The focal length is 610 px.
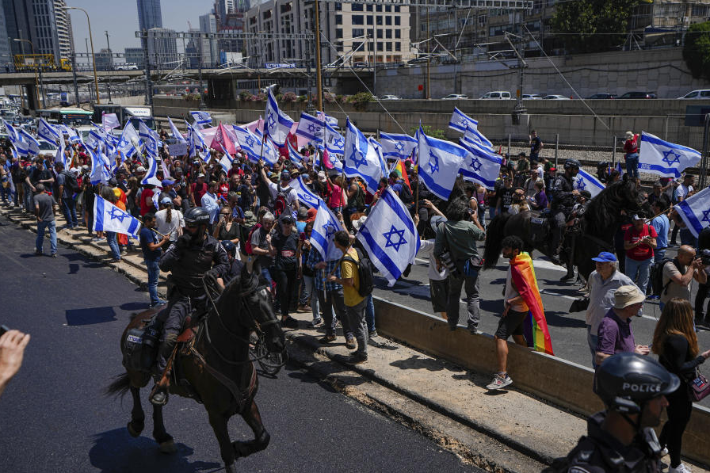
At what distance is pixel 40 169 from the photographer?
1807cm

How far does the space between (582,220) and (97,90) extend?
4944 centimetres

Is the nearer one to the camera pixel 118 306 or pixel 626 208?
pixel 626 208

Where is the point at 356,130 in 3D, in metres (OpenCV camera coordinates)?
(0.02, -2.20, 12.79)

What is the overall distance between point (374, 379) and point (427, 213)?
16.9ft

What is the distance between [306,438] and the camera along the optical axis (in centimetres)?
627

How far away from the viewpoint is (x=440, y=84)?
2615 inches

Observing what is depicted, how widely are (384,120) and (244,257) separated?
2563 cm

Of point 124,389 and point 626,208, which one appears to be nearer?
point 124,389

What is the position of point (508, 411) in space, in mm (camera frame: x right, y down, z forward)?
(1629, 1861, 6537)

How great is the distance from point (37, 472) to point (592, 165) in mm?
21157

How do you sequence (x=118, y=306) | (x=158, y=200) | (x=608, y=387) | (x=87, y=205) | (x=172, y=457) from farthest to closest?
(x=87, y=205), (x=158, y=200), (x=118, y=306), (x=172, y=457), (x=608, y=387)

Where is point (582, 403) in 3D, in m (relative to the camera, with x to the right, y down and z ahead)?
(2.36, 1.73, 6.37)

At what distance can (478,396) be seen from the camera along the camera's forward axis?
693 cm

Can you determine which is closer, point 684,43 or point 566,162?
point 566,162

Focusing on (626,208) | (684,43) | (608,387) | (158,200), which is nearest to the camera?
(608,387)

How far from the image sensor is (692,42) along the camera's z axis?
45120mm

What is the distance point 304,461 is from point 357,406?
1.34 metres

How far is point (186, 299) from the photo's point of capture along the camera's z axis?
6.31 metres

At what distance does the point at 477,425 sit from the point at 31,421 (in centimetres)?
481

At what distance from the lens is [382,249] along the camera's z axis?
26.7 feet

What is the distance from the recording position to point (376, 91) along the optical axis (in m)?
71.4

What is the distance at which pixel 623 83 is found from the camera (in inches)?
2004
